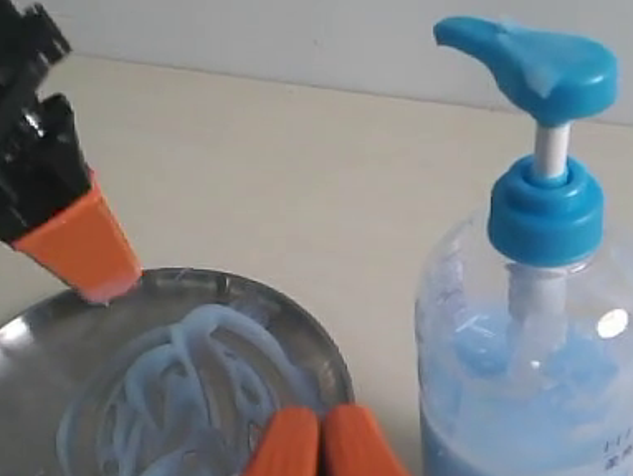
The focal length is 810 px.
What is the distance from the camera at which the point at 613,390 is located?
270 mm

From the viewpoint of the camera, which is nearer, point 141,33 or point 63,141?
point 63,141

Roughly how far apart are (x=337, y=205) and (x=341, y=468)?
1.679ft

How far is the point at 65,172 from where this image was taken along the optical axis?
1.038 feet

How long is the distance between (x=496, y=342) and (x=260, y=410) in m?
0.23

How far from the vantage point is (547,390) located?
26.8 cm

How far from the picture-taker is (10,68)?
0.30m

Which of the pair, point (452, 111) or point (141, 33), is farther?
point (141, 33)

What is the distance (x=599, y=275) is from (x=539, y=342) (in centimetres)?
2.9

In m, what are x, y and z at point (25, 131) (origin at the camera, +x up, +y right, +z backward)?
(0.040, -0.110, -0.308)

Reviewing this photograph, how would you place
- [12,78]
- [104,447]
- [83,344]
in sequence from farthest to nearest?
[83,344]
[104,447]
[12,78]

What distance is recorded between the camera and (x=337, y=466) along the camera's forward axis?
97mm

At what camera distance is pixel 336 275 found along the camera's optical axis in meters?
0.55

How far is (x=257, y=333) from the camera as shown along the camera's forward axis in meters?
0.51

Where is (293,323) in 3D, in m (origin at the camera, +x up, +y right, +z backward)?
(-0.053, -0.015, -0.509)

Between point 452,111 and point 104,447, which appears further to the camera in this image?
point 452,111

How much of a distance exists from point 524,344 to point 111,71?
2.046 ft

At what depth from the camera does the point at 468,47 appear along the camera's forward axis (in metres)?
0.24

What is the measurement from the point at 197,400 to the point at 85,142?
0.32 m

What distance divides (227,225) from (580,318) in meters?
0.37

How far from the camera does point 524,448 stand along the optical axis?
28.3 cm

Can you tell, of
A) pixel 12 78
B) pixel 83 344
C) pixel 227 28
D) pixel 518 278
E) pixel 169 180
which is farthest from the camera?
pixel 227 28

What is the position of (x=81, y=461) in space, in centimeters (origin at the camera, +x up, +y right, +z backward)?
(-12.3, -12.8, -44.6)
